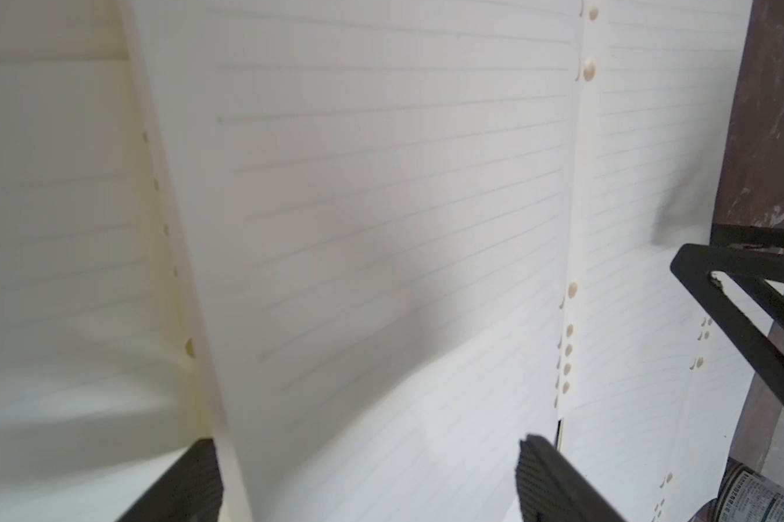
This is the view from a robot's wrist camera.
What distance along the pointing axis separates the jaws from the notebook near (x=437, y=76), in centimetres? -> 4.4 centimetres.
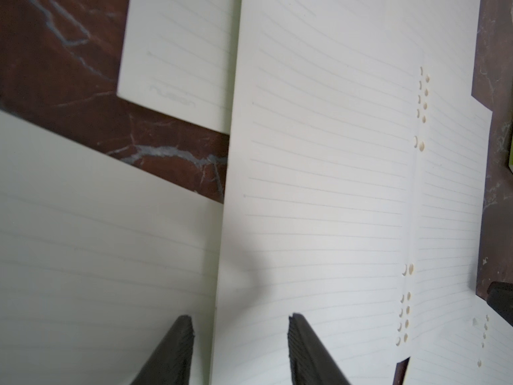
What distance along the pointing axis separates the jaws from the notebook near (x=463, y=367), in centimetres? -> 7.0 centimetres.
